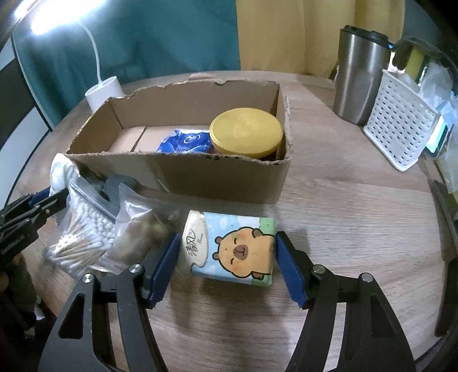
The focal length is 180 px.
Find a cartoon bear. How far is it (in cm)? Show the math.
Pixel: (245, 251)
Opposite edges: (217, 249), (272, 255)
Apparent span = sqrt((272 - 217)**2 + (255 - 249)**2) = 55 px
Physical span ~ 3.4 cm
Depth = focal length * physical span / apparent span = 180 * 3.4 / 55 = 11.1 cm
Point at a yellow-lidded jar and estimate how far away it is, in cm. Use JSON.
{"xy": [248, 132], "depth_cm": 12.4}
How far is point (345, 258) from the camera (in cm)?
12.3
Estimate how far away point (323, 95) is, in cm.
28.7
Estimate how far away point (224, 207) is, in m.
0.164
